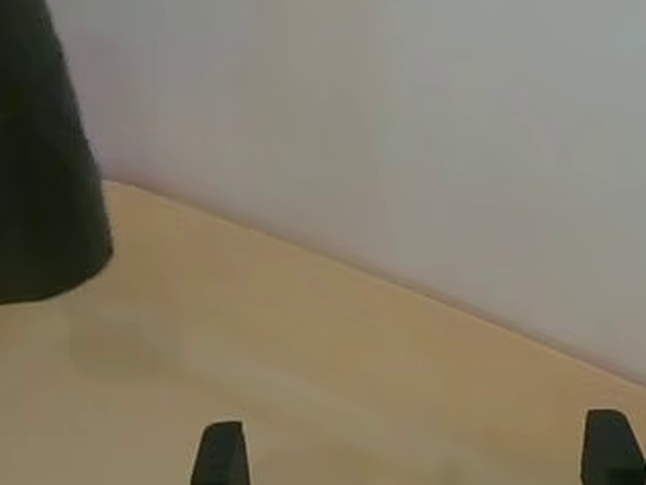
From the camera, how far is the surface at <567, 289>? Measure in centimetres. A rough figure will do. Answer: Approx. 32 centimetres
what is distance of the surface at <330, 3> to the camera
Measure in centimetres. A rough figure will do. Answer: Approx. 30 centimetres
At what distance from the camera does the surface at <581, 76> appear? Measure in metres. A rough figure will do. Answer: Approx. 0.27 metres
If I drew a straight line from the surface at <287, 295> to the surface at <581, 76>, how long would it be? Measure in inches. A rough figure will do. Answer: Approx. 6 inches
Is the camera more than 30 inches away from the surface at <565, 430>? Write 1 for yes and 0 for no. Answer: 0
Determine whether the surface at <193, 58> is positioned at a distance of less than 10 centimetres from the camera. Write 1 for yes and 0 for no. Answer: 0
